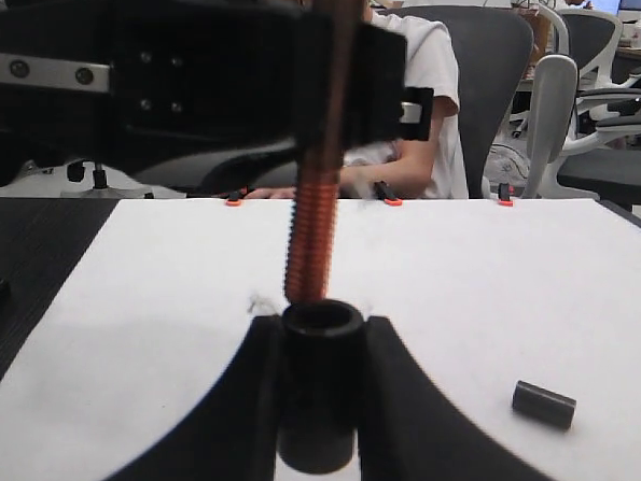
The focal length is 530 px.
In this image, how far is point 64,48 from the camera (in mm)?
128

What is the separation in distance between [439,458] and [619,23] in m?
3.457

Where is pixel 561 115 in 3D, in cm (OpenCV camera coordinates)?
(48.5, -25.1, 105.2)

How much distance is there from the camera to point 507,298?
44.8cm

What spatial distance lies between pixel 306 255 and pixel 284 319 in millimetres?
14

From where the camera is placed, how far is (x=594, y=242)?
1.847 feet

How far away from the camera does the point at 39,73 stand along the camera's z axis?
0.127m

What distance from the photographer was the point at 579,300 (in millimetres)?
451

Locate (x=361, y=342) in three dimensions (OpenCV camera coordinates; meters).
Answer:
(0.008, 0.020, 0.104)

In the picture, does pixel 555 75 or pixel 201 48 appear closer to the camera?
pixel 201 48

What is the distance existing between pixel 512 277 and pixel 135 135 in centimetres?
42.4

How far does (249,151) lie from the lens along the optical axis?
0.101m

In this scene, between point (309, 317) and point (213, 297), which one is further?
point (213, 297)

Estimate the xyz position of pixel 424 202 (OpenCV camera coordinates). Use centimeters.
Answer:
(13.0, -4.7, 65.2)

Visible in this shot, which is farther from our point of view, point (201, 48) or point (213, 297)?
point (213, 297)

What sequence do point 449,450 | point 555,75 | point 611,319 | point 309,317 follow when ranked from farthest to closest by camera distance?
1. point 555,75
2. point 611,319
3. point 309,317
4. point 449,450

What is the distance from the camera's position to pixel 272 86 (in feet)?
0.296

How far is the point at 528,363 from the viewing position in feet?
1.216

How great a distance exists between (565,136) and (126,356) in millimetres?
1012

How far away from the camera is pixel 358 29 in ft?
0.288

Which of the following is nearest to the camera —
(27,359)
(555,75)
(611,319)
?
(27,359)

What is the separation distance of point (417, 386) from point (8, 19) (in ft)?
0.408

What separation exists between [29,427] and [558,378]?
32.5 cm
